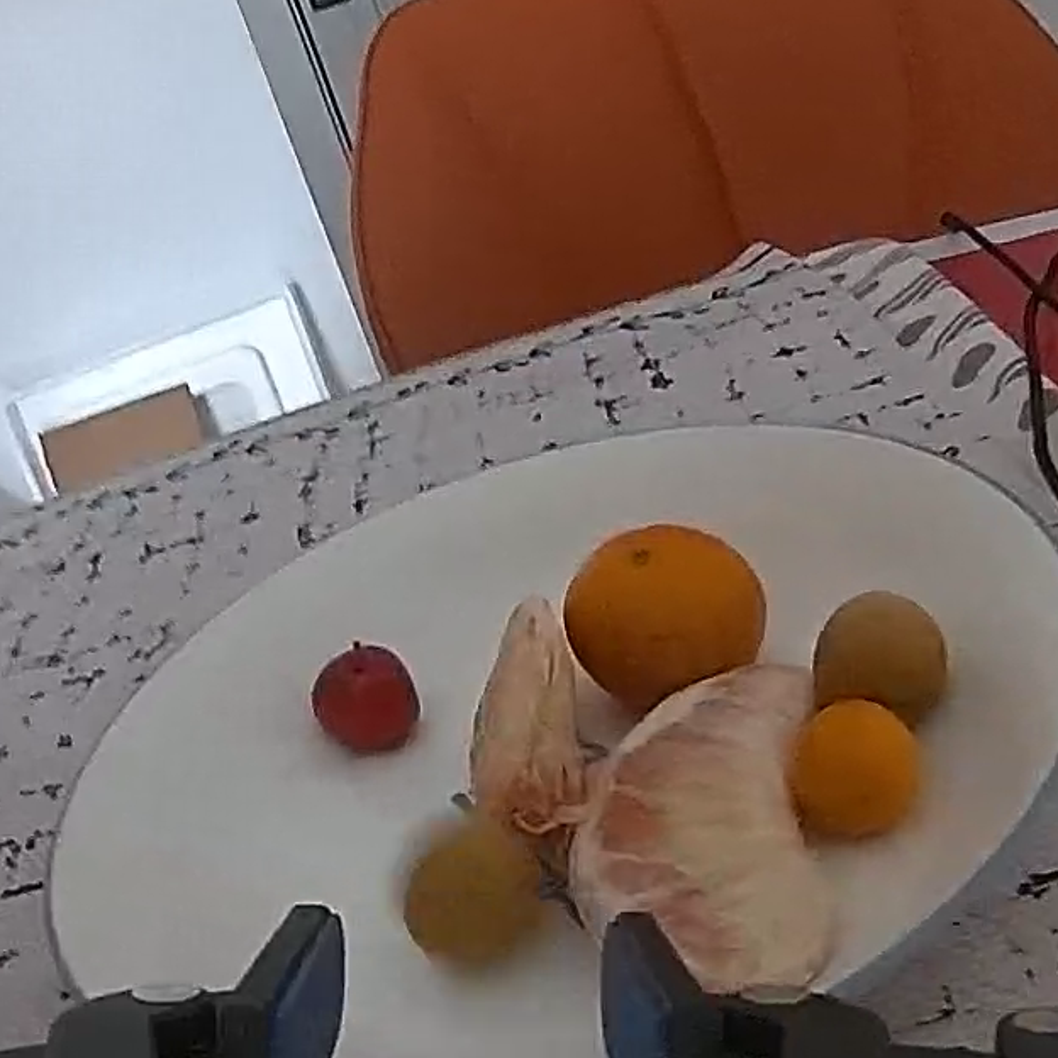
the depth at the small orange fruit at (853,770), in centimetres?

Around 21.5 cm

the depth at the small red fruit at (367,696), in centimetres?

Around 29.1 cm

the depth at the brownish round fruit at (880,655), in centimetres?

Around 23.0 cm

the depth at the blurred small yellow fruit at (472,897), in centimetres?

Around 22.5 cm

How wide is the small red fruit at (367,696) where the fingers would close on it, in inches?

Around 1.0 in

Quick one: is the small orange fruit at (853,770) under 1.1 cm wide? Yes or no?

No

